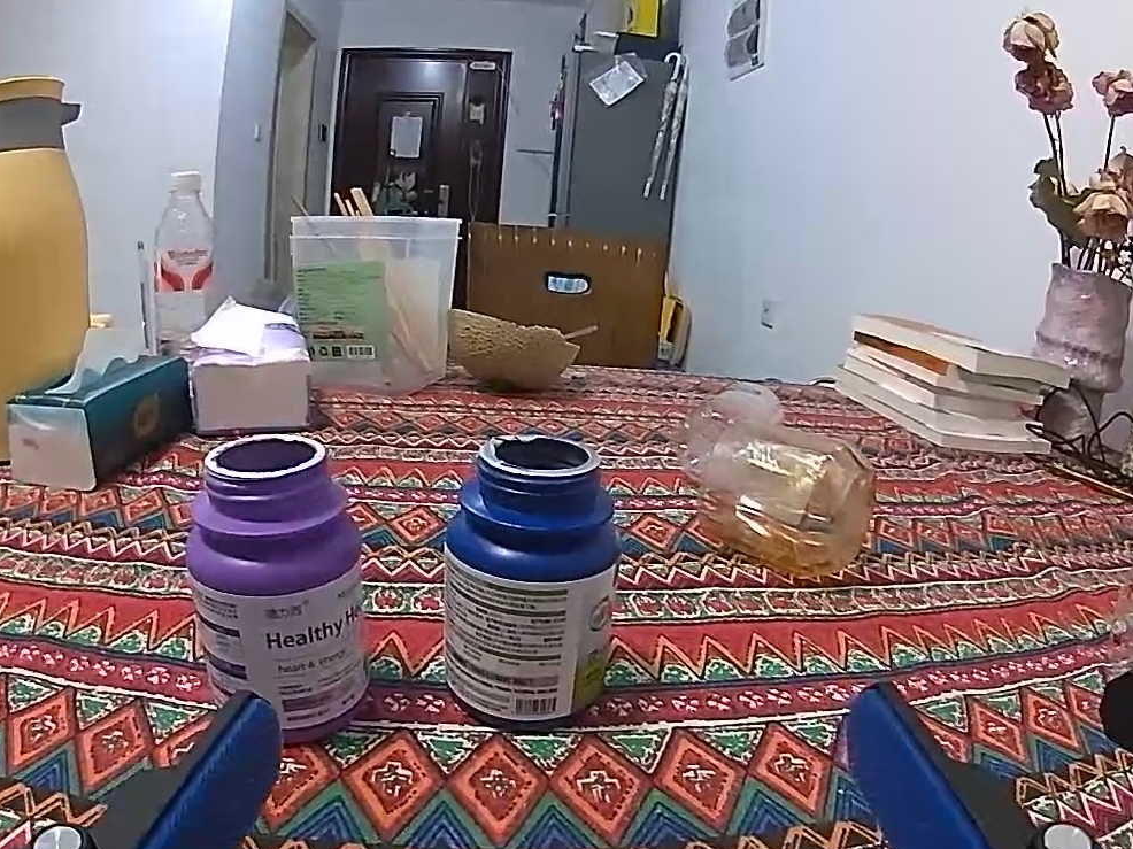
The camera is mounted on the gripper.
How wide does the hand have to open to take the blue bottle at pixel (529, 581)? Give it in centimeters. 5.8
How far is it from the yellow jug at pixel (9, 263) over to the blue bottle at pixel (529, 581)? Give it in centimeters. 48.3
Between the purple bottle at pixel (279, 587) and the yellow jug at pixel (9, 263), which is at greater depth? yellow jug
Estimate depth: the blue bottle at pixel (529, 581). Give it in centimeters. 22.8
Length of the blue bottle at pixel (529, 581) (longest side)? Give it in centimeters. 10.6
